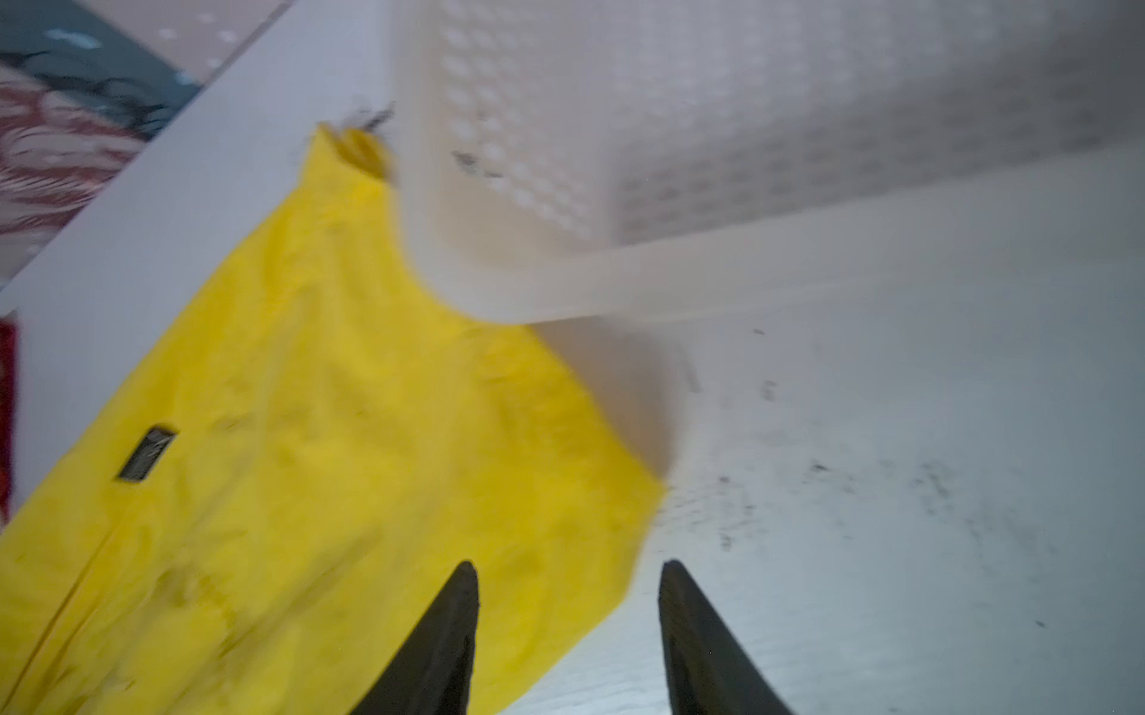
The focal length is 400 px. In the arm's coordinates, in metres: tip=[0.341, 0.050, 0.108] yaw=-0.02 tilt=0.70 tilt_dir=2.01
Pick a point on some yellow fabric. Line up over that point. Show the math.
Yellow fabric: at (391, 440)
Where the gripper would land: (639, 501)
Gap right in the picture ≈ -0.138 m
Gap up in the picture ≈ 0.024 m
Picture right, in the arm's axes = (cos(yaw), sin(yaw)) = (cos(-0.02), sin(-0.02)) = (1.000, -0.020)
Picture up, in the arm's axes = (-sin(yaw), cos(yaw)) = (0.020, 1.000)
Move = gap right × picture right + gap up × picture up = -0.138 × (1.000, -0.020) + 0.024 × (0.020, 1.000) = (-0.138, 0.027) m
New position = tip + move = (0.341, 0.050) + (-0.138, 0.027) = (0.203, 0.077) m
Length of the move = √((-0.138)² + 0.027²) = 0.141 m
Already lined up (within 0.02 m)? 0.141 ≥ 0.02, so no
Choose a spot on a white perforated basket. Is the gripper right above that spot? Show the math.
White perforated basket: at (658, 157)
Where the gripper would land: (639, 501)
Gap right in the picture ≈ 0.015 m
Gap up in the picture ≈ 0.153 m
Picture right, in the arm's axes = (cos(yaw), sin(yaw)) = (cos(-0.02), sin(-0.02)) = (1.000, -0.020)
Picture up, in the arm's axes = (-sin(yaw), cos(yaw)) = (0.020, 1.000)
Move = gap right × picture right + gap up × picture up = 0.015 × (1.000, -0.020) + 0.153 × (0.020, 1.000) = (0.018, 0.153) m
New position = tip + move = (0.341, 0.050) + (0.018, 0.153) = (0.359, 0.203) m
Length of the move = √(0.018² + 0.153²) = 0.154 m
Lined up (within 0.02 m)? 0.154 ≥ 0.02, so no
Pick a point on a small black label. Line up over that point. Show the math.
Small black label: at (141, 463)
Where the gripper would land: (639, 501)
Gap right in the picture ≈ -0.351 m
Gap up in the picture ≈ 0.008 m
Picture right, in the arm's axes = (cos(yaw), sin(yaw)) = (cos(-0.02), sin(-0.02)) = (1.000, -0.020)
Picture up, in the arm's axes = (-sin(yaw), cos(yaw)) = (0.020, 1.000)
Move = gap right × picture right + gap up × picture up = -0.351 × (1.000, -0.020) + 0.008 × (0.020, 1.000) = (-0.351, 0.015) m
New position = tip + move = (0.341, 0.050) + (-0.351, 0.015) = (-0.010, 0.065) m
Length of the move = √((-0.351)² + 0.015²) = 0.351 m
Already lined up (within 0.02 m)? 0.351 ≥ 0.02, so no
